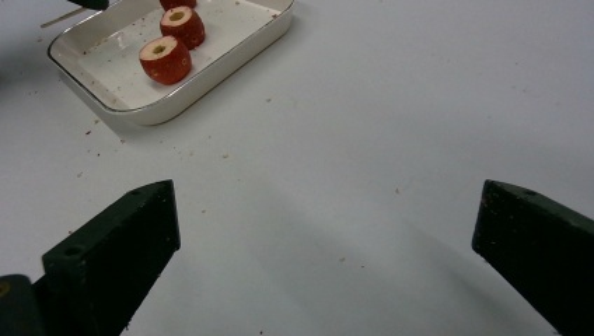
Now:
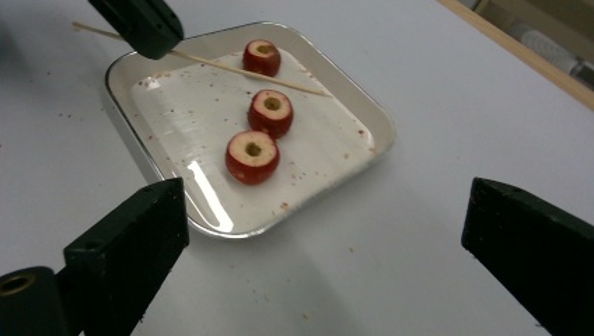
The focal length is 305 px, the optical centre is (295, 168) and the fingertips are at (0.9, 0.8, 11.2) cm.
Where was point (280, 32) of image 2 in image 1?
out of view
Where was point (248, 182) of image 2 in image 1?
[168, 82]
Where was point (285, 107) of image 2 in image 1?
[187, 13]
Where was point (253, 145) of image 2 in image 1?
[159, 46]
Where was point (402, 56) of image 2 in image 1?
out of view
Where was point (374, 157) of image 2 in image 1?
[273, 19]
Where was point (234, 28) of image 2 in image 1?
out of view
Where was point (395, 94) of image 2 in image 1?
out of view
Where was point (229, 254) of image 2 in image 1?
[157, 134]
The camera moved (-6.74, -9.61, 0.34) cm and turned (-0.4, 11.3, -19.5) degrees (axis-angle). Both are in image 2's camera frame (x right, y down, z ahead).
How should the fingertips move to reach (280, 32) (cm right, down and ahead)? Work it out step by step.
Same point in image 1: out of view, so can't triangulate
Estimated depth ≈ 25.1 cm
Right of the camera = (x − centre x) × depth / focal length = (280 − 295) × 25.1 / 305 = -1.2 cm
Down from the camera = (y − centre y) × depth / focal length = (32 − 168) × 25.1 / 305 = -11.2 cm
Offset = (right, down, depth) − fingertips = (-1.2, -11.2, 25.1) − (0.9, 0.8, 11.2) = (-2.1, -12.0, 13.9) cm
Between the fingers? no
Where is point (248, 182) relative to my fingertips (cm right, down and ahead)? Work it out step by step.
Same point in image 1: (168, 82)
Lens distortion: small
Corrected for the turn = (168, 82) rotated by (0.4, -11.3, 19.5) degrees = (133, 19)
Parallax in y = 19 − 182 = -163 px
Pixels from centre = 19 − 168 = -149 px
Depth = (focal length × move down − pixels from centre × move ahead) / parallax = (305 × (-9.61) − (-149) × 0.34) / (-163) = (-2931.05 − (-50.66)) / (-163) = -2880.39 / (-163) = 17.7 cm
Right of the camera = (x − centre x) × depth / focal length = (248 − 295) × 17.7 / 305 = -2.7 cm
Down from the camera = (y − centre y) × depth / focal length = (182 − 168) × 17.7 / 305 = 0.8 cm
Offset = (right, down, depth) − fingertips = (-2.7, 0.8, 17.7) − (0.9, 0.8, 11.2) = (-3.6, 0.0, 6.5) cm
Between the fingers? no
